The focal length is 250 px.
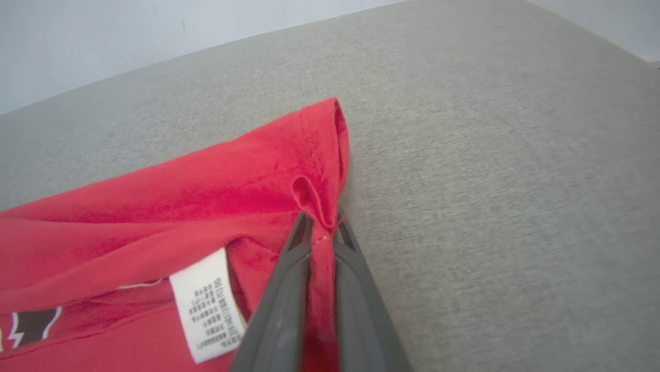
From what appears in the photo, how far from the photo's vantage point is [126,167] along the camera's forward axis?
0.544ft

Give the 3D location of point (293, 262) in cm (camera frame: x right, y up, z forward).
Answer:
(-1.1, -1.7, 7.6)

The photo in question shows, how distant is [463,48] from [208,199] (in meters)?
0.221

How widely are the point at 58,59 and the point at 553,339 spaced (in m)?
0.749

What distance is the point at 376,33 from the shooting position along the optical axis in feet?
0.777

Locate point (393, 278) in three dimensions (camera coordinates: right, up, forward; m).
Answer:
(0.026, -0.030, 0.105)

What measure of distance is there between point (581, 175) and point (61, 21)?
2.316ft

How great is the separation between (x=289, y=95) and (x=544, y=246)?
176 mm

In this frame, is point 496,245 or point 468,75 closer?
point 496,245

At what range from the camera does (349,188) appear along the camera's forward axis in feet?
0.428

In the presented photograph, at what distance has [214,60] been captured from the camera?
0.850ft

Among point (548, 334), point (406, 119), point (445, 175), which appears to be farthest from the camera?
point (406, 119)

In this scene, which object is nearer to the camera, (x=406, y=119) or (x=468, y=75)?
(x=406, y=119)

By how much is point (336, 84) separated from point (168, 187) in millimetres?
132

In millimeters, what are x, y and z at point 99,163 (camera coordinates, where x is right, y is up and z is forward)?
(-165, 30, 175)

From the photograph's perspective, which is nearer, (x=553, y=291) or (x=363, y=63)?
(x=553, y=291)

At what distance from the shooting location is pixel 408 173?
0.131 m

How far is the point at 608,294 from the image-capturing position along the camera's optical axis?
89 millimetres

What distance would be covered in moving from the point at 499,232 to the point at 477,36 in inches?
7.68

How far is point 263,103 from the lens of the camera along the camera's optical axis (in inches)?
7.28

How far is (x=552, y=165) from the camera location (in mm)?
123

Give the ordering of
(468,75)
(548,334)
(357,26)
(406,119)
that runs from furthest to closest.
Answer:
(357,26)
(468,75)
(406,119)
(548,334)

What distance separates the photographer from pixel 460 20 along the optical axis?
238 millimetres
